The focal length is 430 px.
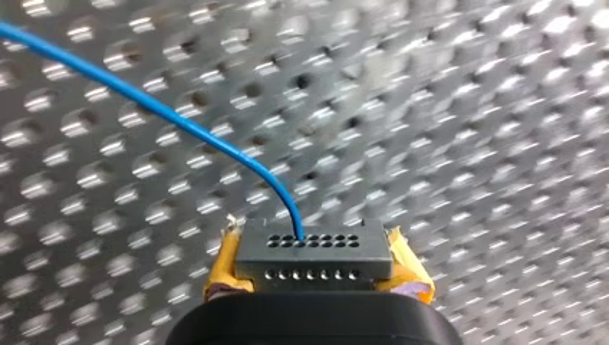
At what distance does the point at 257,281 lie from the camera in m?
0.12

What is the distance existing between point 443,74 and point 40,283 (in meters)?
0.18

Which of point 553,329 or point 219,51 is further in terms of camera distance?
point 553,329

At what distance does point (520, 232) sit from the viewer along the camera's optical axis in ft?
0.69

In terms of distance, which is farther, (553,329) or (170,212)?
(553,329)

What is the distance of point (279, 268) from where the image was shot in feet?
0.39

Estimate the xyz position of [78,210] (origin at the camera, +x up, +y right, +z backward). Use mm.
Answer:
(-10, -88, -167)

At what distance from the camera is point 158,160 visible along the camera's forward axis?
0.544 ft

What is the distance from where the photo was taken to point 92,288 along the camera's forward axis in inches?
7.14

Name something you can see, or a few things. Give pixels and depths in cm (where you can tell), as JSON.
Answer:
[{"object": "dark grey connector", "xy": [313, 253], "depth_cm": 12.1}, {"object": "blue cable", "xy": [173, 120]}]

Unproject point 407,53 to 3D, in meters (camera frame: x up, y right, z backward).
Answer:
(0.050, 0.039, -0.167)

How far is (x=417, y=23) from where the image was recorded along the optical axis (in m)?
0.16

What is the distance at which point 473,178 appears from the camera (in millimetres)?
195

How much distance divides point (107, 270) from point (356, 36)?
0.14 metres

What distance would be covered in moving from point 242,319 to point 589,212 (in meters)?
0.20

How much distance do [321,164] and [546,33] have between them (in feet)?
0.34

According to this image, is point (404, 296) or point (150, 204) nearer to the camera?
point (404, 296)

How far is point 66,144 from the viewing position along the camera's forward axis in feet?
0.52
